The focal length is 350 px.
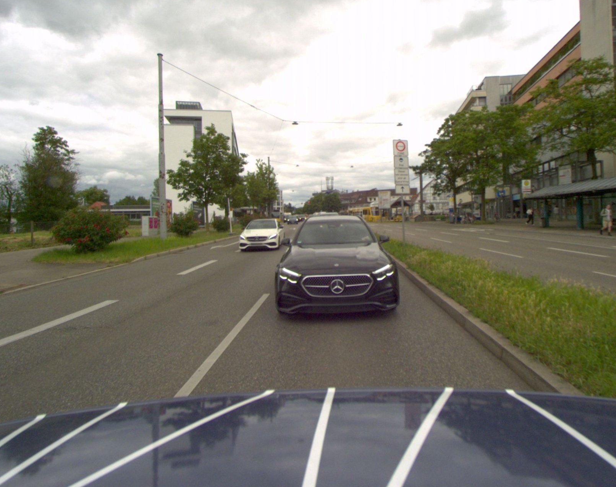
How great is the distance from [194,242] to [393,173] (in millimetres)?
12519

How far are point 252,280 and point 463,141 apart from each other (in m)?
31.5

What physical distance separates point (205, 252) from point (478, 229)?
2310 cm

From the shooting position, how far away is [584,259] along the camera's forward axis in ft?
37.5

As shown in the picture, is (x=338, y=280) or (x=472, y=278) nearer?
(x=338, y=280)

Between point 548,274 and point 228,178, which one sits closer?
point 548,274

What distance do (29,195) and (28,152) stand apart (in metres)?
5.89

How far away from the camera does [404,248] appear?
465 inches

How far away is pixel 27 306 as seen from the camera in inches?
304

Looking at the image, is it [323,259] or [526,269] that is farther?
[526,269]

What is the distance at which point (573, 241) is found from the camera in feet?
58.0

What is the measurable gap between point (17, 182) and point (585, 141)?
198 ft

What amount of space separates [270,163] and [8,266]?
151ft

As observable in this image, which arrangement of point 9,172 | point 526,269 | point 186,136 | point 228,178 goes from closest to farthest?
point 526,269 < point 228,178 < point 9,172 < point 186,136

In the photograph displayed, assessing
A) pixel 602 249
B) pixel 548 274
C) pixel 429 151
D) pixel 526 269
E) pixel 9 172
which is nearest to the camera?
pixel 548 274

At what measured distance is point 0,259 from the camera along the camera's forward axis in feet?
51.3

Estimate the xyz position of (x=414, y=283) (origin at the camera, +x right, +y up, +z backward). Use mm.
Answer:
(2246, -824, -7160)

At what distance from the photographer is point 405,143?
40.3 feet

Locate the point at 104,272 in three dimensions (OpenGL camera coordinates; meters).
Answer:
(-6.37, -0.89, -11.66)

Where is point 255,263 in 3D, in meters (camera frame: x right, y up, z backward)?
(-1.78, -0.68, -12.61)

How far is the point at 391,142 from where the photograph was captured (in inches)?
480

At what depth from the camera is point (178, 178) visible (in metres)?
27.5

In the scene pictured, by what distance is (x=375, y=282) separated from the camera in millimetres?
5220
